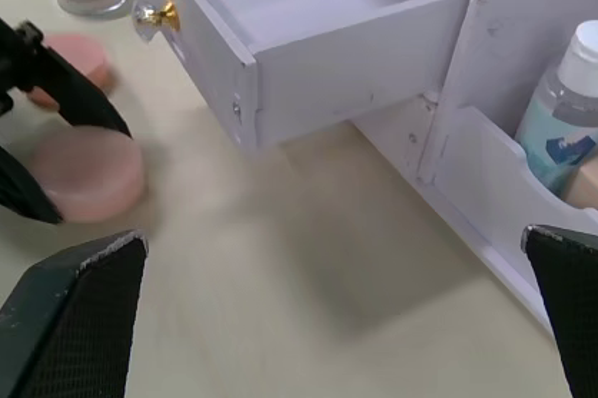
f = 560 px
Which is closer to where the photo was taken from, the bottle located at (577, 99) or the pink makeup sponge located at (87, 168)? That's the bottle.
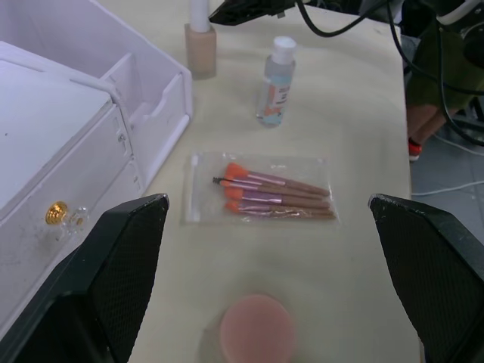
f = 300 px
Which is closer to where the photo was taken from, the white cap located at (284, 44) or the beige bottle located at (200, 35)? That's the white cap.
